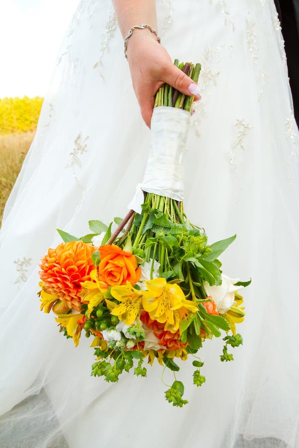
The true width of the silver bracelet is 50 mm.
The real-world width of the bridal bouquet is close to 254 mm.
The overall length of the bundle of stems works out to 281 mm.
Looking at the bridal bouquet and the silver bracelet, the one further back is the silver bracelet.
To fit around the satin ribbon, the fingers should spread 49 mm.
